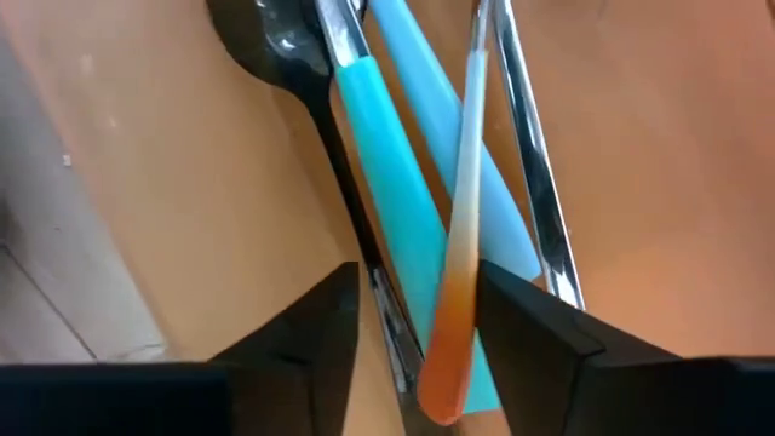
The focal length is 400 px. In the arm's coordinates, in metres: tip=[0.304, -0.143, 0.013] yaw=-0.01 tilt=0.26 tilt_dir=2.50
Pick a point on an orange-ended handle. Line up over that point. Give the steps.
Orange-ended handle: at (459, 304)
Going straight down, the gripper lands at: (423, 282)
Offset right in the picture ≈ 0.010 m
Offset up in the picture ≈ -0.002 m
Picture right, in the arm's axes = (cos(yaw), sin(yaw)) = (cos(-0.01), sin(-0.01)) = (1.000, -0.010)
Picture up, in the arm's axes = (-sin(yaw), cos(yaw)) = (0.010, 1.000)
Move = offset right * picture right + offset up * picture up = 0.010 * (1.000, -0.010) + (-0.002) * (0.010, 1.000) = (0.010, -0.002) m
New position = tip + move = (0.304, -0.143) + (0.010, -0.002) = (0.314, -0.145) m
Length of the move = sqrt(0.010^2 + (-0.002)^2) = 0.010 m
Already lined up (within 0.02 m)? 0.010 < 0.02, so yes
